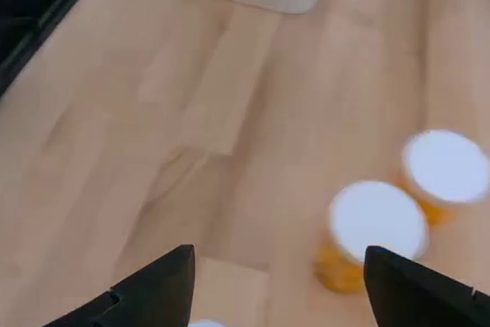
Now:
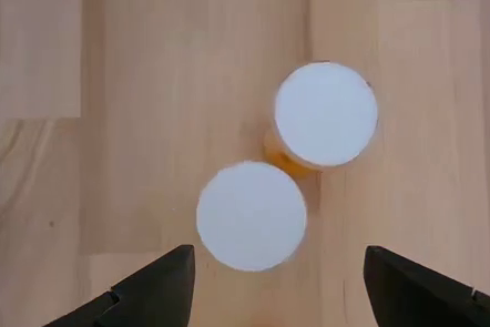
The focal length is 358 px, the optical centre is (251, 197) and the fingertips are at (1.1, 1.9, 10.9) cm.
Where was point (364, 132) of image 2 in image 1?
[479, 182]
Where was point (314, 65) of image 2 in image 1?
[439, 133]
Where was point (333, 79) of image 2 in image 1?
[454, 144]
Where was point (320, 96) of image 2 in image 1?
[444, 152]
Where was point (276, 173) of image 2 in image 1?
[401, 193]
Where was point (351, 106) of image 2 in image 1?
[469, 164]
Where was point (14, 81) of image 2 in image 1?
[193, 122]
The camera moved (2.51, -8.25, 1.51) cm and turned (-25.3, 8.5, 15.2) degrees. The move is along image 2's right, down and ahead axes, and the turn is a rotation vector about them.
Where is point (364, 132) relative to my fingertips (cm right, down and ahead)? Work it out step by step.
Same point in image 1: (479, 182)
Lens distortion: small
With the camera's turn undone = (479, 182) rotated by (25.3, -8.5, -15.2) degrees = (405, -42)
Shift in y = -42 - 132 = -174 px
Pixels from centre = -42 - 197 = -239 px
Depth = (focal length * move down - pixels from centre * move ahead) / shift = (358 * (-8.25) - (-239) * 1.51) / (-174) = (-2953.5 - (-360.89)) / (-174) = -2592.61 / (-174) = 14.9 cm
Right of the camera = (x - centre x) * depth / focal length = (364 - 251) * 14.9 / 358 = 4.7 cm
Down from the camera = (y - centre y) * depth / focal length = (132 - 197) * 14.9 / 358 = -2.7 cm
From the fingertips = (right, down, depth) - fingertips = (4.7, -2.7, 14.9) - (1.1, 1.9, 10.9) = (3.6, -4.6, 4.0) cm
Between the fingers? no
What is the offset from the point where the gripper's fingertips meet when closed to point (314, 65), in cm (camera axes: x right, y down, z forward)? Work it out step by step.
Same point in image 1: (439, 133)
Lens distortion: small
With the camera's turn undone = (439, 133) rotated by (25.3, -8.5, -15.2) degrees = (361, -97)
Shift in y = -97 - 65 = -162 px
Pixels from centre = -97 - 197 = -294 px
Depth = (focal length * move down - pixels from centre * move ahead) / shift = (358 * (-8.25) - (-294) * 1.51) / (-162) = (-2953.5 - (-443.94)) / (-162) = -2509.56 / (-162) = 15.5 cm
Right of the camera = (x - centre x) * depth / focal length = (314 - 251) * 15.5 / 358 = 2.7 cm
Down from the camera = (y - centre y) * depth / focal length = (65 - 197) * 15.5 / 358 = -5.7 cm
From the fingertips = (right, down, depth) - fingertips = (2.7, -5.7, 15.5) - (1.1, 1.9, 10.9) = (1.6, -7.6, 4.6) cm
Between the fingers? no
